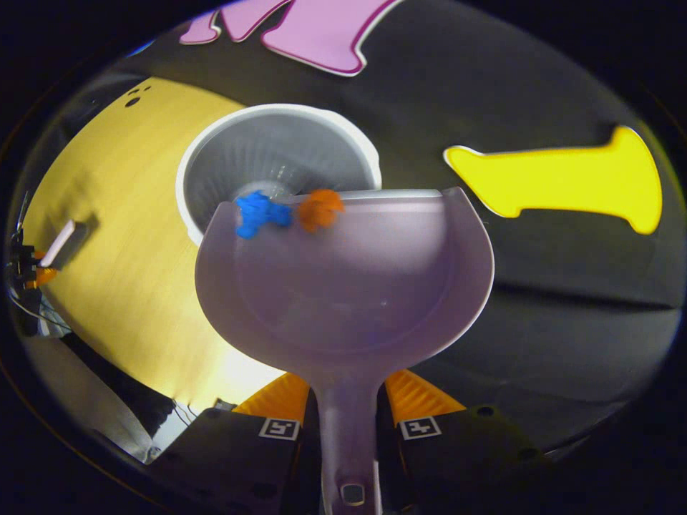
Which sits further from the lens, the surface at <290, 313> or the surface at <225, 413>? surface at <290, 313>
The surface at <344, 155> or the surface at <369, 251>: which one is nearer the camera? surface at <369, 251>
How far is the surface at <344, 155> located from the surface at <183, 402> (mm)? No need to be exact. Digits only. 654
